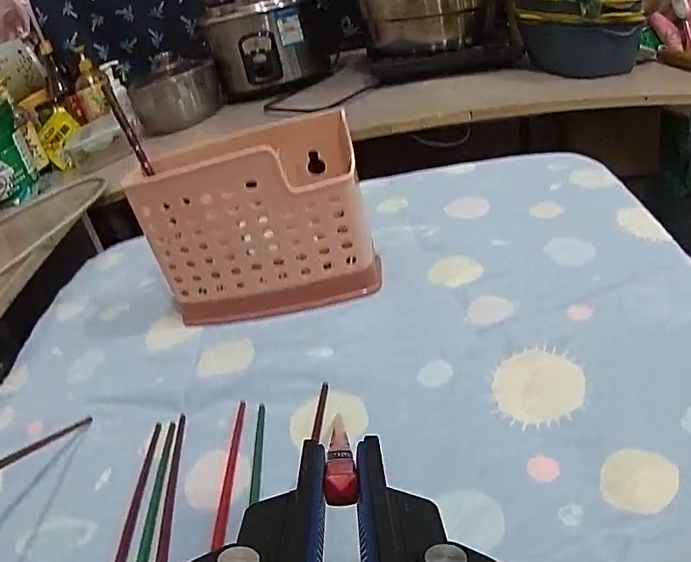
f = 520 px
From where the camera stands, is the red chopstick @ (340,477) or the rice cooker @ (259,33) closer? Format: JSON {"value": "red chopstick"}
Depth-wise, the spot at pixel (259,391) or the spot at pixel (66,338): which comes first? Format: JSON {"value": "spot at pixel (259,391)"}
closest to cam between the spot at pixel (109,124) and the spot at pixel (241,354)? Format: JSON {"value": "spot at pixel (241,354)"}
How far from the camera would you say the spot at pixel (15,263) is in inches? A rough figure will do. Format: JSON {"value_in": 22}
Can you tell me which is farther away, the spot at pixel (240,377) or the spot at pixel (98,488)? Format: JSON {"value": "spot at pixel (240,377)"}
